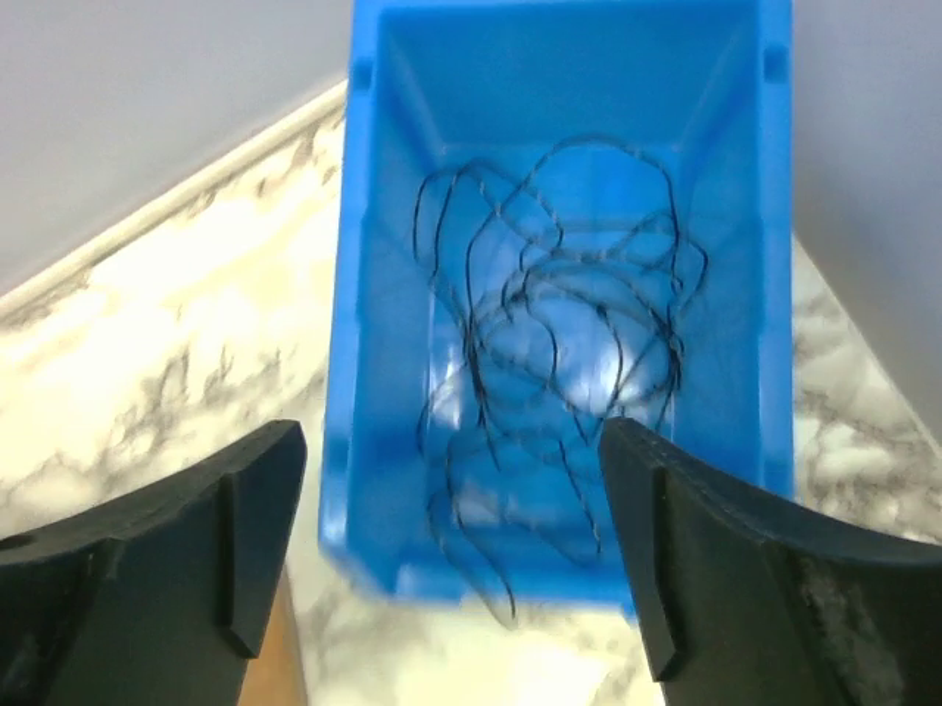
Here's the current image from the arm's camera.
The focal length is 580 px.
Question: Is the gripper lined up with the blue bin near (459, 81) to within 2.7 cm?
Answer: yep

